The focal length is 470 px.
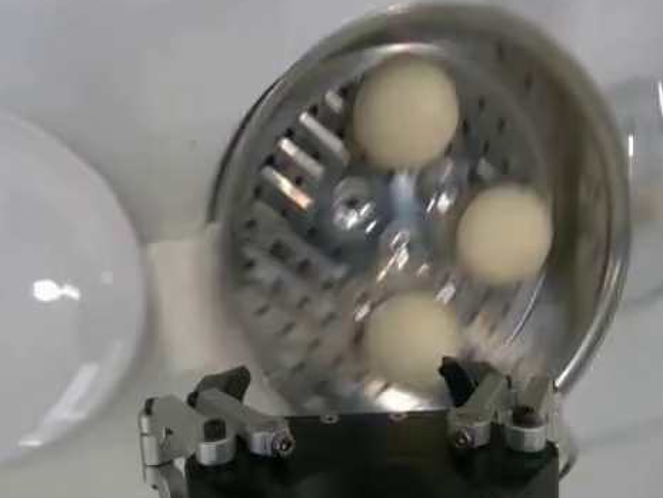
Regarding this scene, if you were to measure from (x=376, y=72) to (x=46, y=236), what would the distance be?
1.044 ft

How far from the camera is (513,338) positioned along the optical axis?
0.411 m

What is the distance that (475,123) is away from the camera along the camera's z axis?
1.233 feet

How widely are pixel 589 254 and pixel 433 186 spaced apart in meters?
0.131

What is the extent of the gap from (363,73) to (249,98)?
6.41 inches

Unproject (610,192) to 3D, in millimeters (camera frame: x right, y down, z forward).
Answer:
(198, -40, 338)

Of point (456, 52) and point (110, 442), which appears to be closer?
point (456, 52)

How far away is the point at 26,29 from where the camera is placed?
39.2 cm

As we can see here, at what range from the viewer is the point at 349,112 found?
343mm

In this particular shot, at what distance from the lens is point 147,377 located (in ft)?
1.555

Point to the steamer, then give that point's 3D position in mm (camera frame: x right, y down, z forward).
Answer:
[605, 208], at (198, -29, 343)

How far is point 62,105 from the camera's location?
40.9 cm

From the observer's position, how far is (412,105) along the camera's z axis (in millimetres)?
314

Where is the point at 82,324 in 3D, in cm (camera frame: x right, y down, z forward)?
(-23.5, 7.1, 43.5)

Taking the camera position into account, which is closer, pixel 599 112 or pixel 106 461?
pixel 599 112

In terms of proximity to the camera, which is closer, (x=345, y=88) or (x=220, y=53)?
(x=345, y=88)

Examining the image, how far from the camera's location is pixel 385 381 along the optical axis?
14.39 inches

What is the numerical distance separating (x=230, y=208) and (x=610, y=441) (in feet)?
2.120
